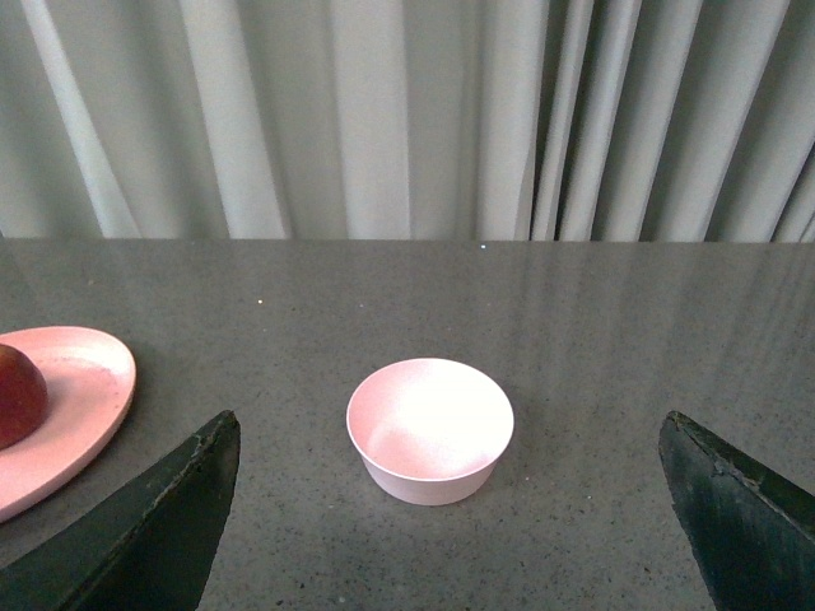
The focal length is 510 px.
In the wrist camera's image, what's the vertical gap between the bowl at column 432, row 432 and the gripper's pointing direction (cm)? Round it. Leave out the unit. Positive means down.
22

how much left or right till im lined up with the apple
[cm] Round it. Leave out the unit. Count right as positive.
-31

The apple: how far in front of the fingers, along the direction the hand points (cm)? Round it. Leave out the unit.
22

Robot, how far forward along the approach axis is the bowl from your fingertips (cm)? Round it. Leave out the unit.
23

